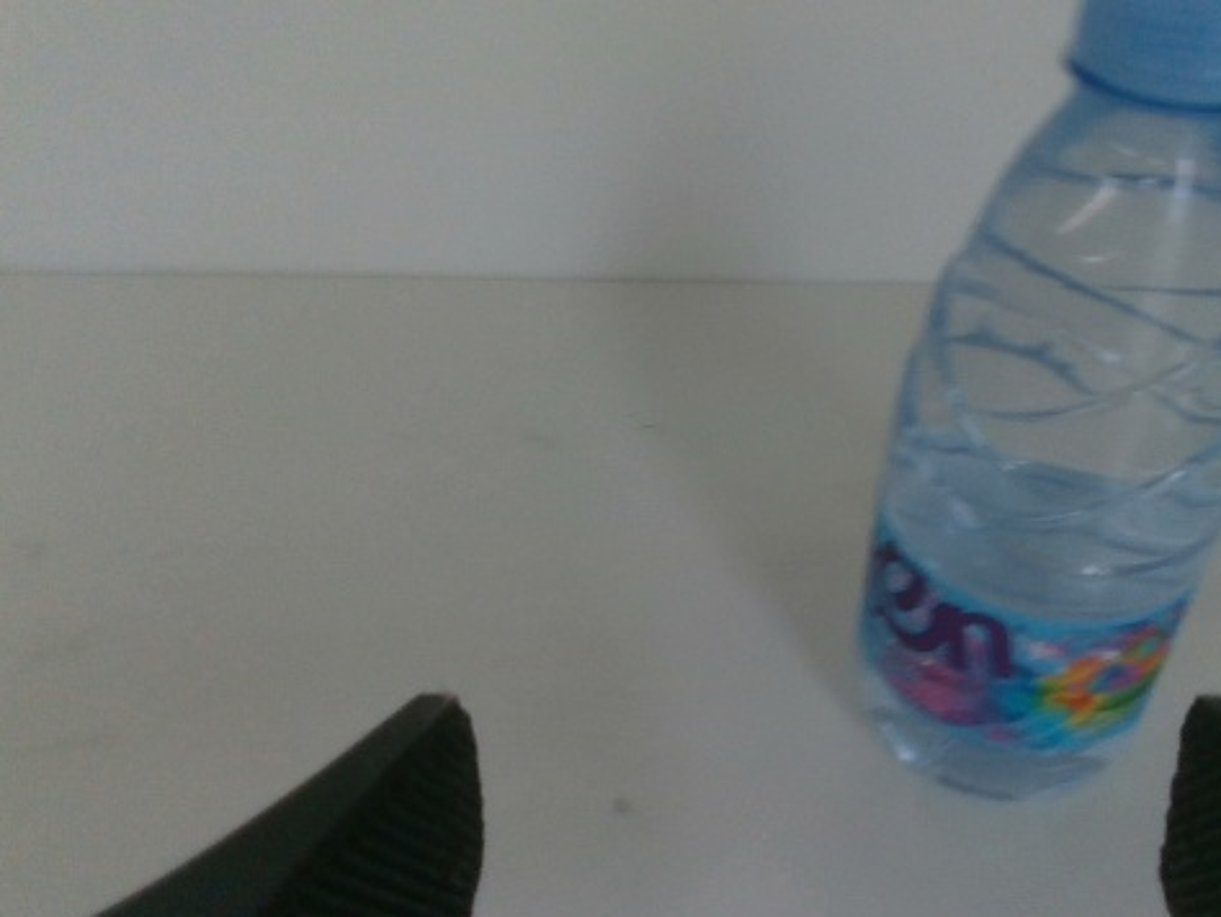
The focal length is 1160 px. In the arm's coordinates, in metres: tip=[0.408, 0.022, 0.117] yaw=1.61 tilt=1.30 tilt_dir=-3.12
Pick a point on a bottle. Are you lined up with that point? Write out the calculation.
Bottle: at (1080, 390)
Where the gripper would land if it went straight down: below the picture
Gap right in the picture ~ 0.044 m
Gap up in the picture ~ 0.080 m
Picture right, in the arm's axes = (cos(yaw), sin(yaw)) = (cos(1.61), sin(1.61)) = (-0.039, 0.999)
Picture up, in the arm's axes = (-sin(yaw), cos(yaw)) = (-0.999, -0.039)
Move = gap right * picture right + gap up * picture up = 0.044 * (-0.039, 0.999) + 0.080 * (-0.999, -0.039) = (-0.082, 0.041) m
Goal = tip + move = (0.408, 0.022) + (-0.082, 0.041) = (0.326, 0.063) m
Distance to move = sqrt((-0.082)**2 + 0.041**2) = 0.092 m
Lined up (within 0.02 m)? 0.092 >= 0.02, so no
